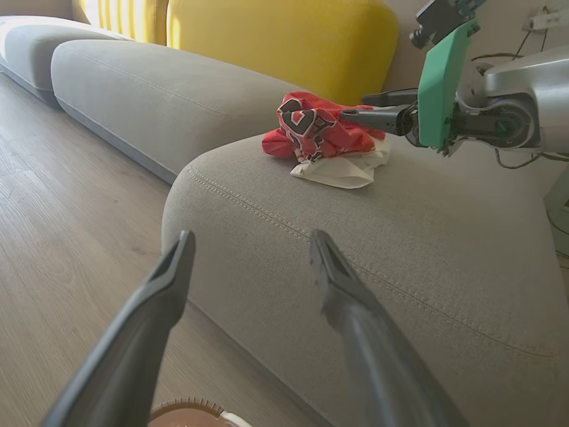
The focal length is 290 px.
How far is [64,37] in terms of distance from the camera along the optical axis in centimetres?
125.1

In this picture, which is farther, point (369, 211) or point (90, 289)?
point (90, 289)

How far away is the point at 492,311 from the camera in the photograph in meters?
0.31

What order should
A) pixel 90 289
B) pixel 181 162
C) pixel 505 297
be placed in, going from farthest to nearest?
pixel 181 162
pixel 90 289
pixel 505 297

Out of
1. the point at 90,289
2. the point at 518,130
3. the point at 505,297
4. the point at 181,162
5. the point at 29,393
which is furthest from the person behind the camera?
the point at 181,162

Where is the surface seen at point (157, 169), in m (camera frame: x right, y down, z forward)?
(-0.432, -0.150, 0.946)

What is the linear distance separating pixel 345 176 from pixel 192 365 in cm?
43.5

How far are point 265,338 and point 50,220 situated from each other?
2.372 ft

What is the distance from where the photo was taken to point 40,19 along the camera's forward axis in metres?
1.59

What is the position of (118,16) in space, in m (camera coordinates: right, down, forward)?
(-1.066, -1.265, 1.698)

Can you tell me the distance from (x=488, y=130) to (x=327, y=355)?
0.988 ft

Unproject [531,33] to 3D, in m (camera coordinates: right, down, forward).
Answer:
(0.915, -0.667, 1.074)

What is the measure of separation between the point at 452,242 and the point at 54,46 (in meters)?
1.76

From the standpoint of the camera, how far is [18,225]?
0.70 meters

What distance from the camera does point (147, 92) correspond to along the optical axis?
2.728 feet

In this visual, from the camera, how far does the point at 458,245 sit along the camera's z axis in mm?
355

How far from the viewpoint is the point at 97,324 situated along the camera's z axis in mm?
544

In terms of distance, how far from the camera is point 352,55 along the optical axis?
1.01 metres

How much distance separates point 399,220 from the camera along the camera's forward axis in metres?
0.37

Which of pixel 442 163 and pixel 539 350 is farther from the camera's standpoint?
pixel 442 163

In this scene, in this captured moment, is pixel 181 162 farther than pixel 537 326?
Yes

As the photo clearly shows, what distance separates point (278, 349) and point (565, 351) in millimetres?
313

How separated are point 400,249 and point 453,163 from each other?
307 millimetres
